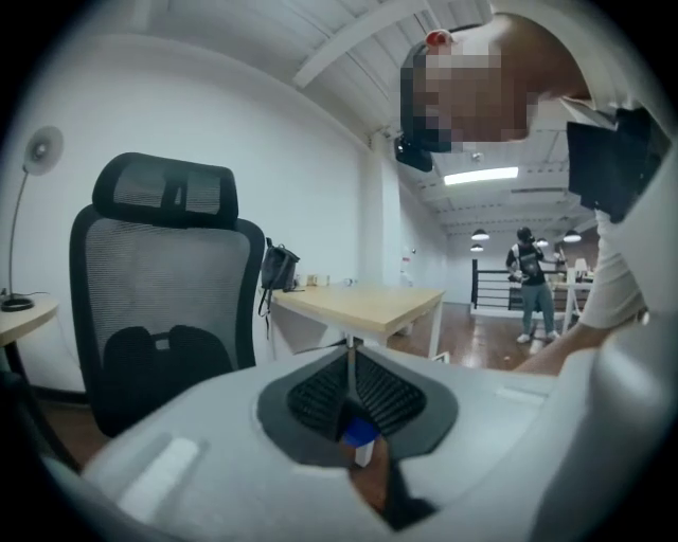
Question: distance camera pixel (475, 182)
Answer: 2.39 metres

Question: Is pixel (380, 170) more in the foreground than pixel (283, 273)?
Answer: no

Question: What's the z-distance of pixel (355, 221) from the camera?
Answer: 1.65 metres

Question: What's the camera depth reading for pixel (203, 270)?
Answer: 0.27 metres

